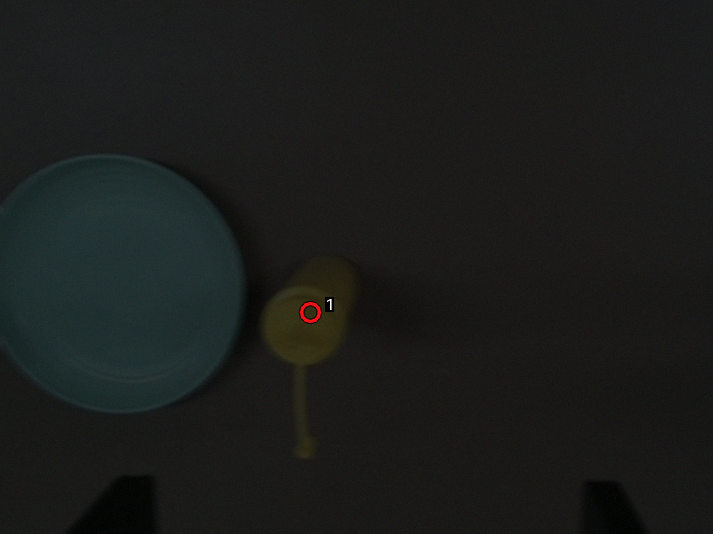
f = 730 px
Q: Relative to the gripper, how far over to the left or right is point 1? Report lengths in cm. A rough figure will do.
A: left: 5cm
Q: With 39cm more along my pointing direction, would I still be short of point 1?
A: no
